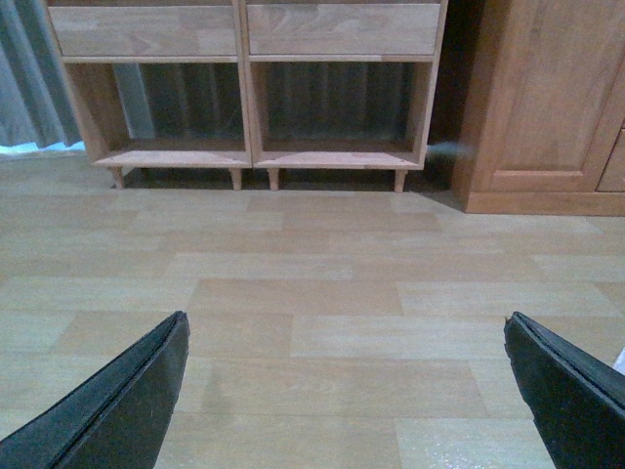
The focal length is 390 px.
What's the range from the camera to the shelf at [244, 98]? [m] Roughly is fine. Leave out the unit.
1.22

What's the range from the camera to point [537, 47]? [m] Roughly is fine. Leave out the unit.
1.00

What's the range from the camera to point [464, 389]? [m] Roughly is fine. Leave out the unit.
0.69

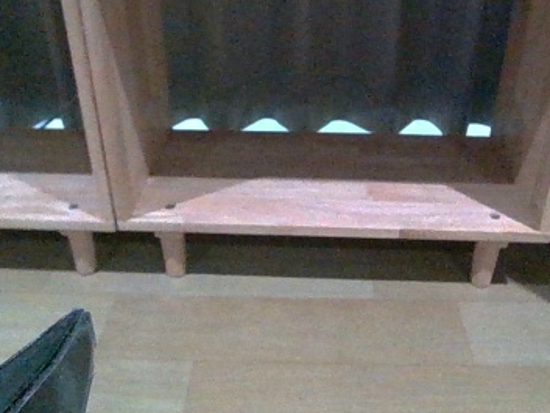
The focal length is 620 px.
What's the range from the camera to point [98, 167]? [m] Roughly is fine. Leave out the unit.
0.87

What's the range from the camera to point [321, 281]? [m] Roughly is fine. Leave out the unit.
0.90

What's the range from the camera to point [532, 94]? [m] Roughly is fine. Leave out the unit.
0.87

